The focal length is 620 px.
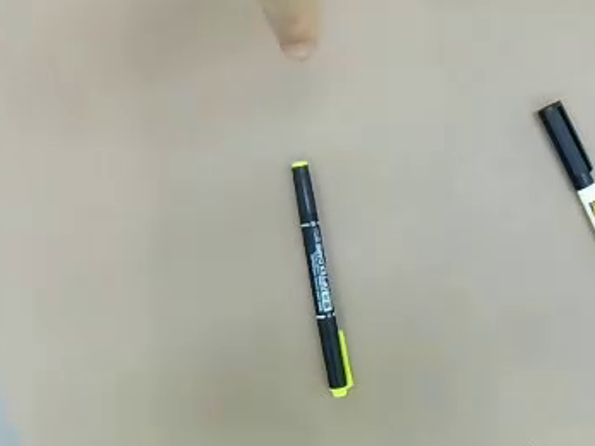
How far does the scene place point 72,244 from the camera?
359 millimetres

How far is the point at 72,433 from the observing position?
1.196 feet

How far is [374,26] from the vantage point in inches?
13.34

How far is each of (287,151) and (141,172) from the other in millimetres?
85

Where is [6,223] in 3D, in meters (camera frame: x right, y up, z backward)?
(-0.183, 0.003, -0.361)

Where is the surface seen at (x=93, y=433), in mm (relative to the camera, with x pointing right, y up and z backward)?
(-130, -131, -363)

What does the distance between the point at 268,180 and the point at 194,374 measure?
0.399 feet

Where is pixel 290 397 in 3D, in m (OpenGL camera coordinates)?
(-0.004, -0.101, -0.352)

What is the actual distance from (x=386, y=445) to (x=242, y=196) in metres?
0.169

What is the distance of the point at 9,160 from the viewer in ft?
1.180

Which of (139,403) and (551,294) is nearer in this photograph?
(551,294)

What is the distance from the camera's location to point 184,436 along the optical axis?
0.359 m

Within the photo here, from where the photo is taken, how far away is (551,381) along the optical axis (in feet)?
1.116

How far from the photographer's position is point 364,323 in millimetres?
347

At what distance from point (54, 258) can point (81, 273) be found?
0.021 metres

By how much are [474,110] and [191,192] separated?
166 mm

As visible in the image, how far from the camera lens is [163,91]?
35.0 cm

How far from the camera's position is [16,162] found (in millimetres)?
359

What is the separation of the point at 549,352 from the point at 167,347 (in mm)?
227

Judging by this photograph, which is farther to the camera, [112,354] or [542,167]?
[112,354]
